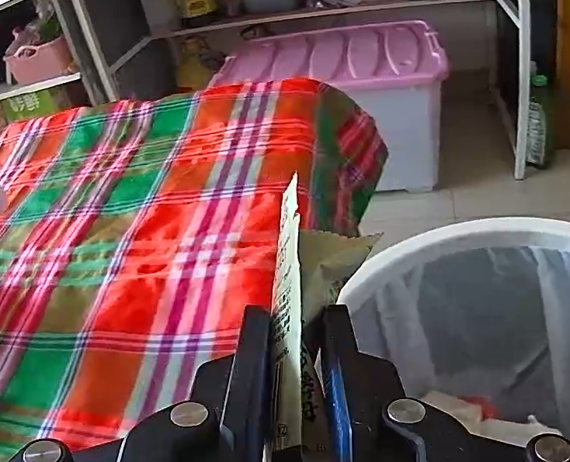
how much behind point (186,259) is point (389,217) 75.7 cm
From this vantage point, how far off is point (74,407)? 23.9 cm
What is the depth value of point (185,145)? 44.2 cm
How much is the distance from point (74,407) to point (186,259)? 12.3 cm
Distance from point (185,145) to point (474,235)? 28.0 cm
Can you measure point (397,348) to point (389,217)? 80.5 cm
